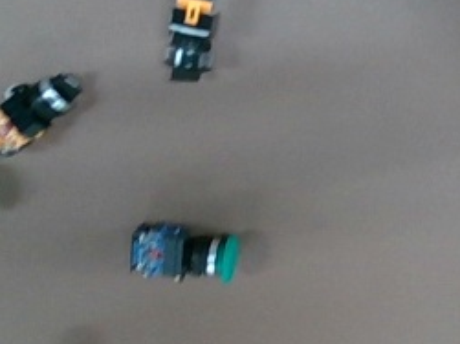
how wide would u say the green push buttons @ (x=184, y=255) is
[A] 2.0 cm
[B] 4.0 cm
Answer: [B] 4.0 cm
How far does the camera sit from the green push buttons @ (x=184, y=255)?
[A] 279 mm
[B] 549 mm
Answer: [B] 549 mm
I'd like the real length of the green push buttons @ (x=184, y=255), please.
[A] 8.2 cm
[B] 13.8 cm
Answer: [A] 8.2 cm
